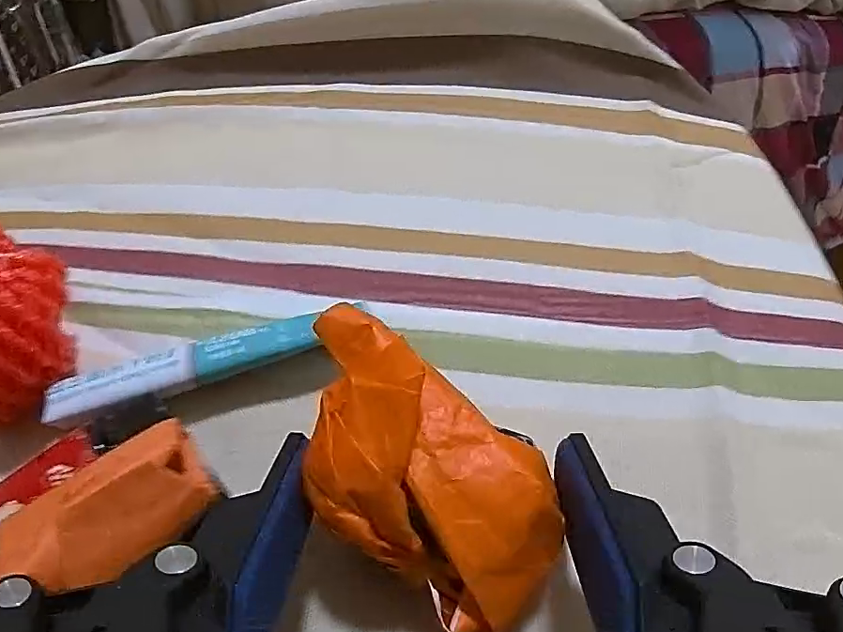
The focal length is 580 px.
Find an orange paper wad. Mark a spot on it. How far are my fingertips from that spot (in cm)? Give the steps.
Where the fingertips would meet: at (443, 466), depth ~ 12.9 cm
Orange paper wad: at (407, 472), depth ~ 9.4 cm
Forward = object depth - fingertip depth = 9.4 - 12.9 = -3.5 cm
Right of the fingertips ~ -0.6 cm
Down from the fingertips ~ -0.9 cm
Straight-line distance = sqrt(forward**2 + right**2 + down**2) = sqrt((-3.5)**2 + (-0.6)**2 + (-0.9)**2) = 3.7 cm
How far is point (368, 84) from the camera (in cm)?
25.0
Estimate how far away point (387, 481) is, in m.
0.092
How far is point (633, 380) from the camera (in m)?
0.147
